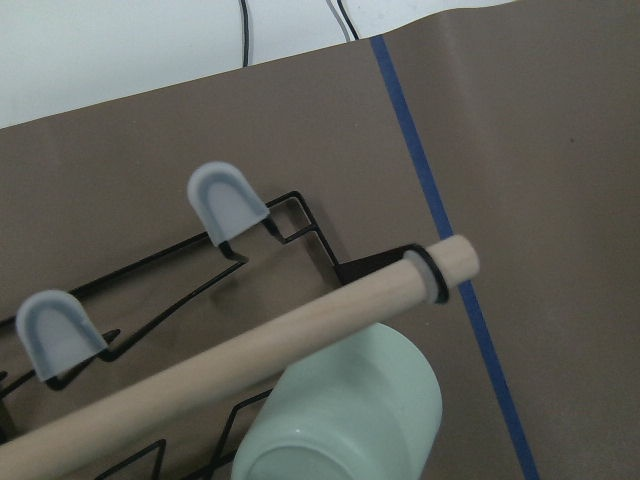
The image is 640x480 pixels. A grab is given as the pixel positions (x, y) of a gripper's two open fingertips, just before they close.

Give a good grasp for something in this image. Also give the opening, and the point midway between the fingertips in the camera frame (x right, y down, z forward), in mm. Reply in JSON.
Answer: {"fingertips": [[177, 235], [286, 191]], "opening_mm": 44, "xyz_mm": [-33, -11, 176]}

